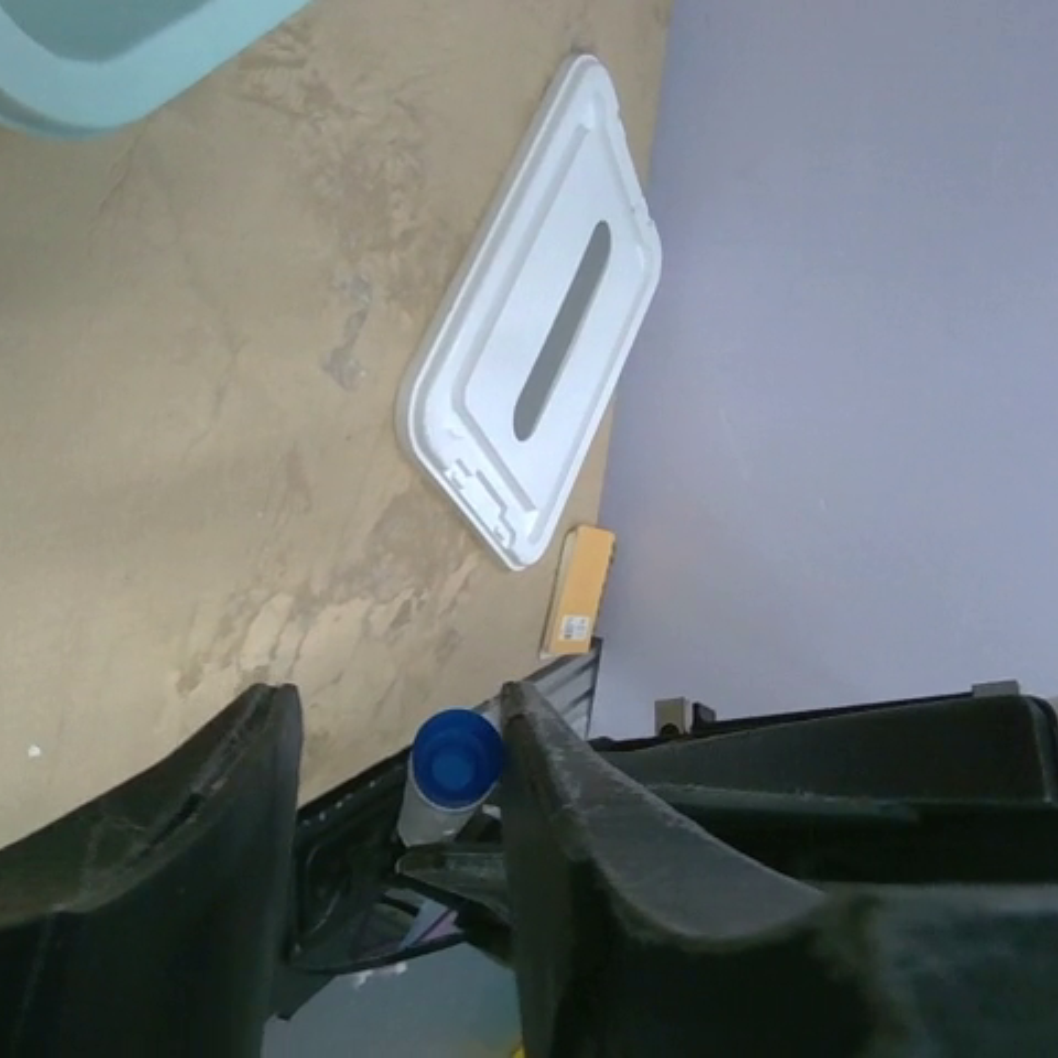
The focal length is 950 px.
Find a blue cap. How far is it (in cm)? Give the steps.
Pixel: (455, 743)
Edges: (457, 710), (457, 807)
Apparent size = 807 - 710 = 97 px
Physical size ~ 1.4 cm
Depth = focal length * physical size / apparent size = 950 * 1.4 / 97 = 13.7 cm
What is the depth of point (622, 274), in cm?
68.8
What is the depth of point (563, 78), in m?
0.583
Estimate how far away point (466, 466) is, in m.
0.576
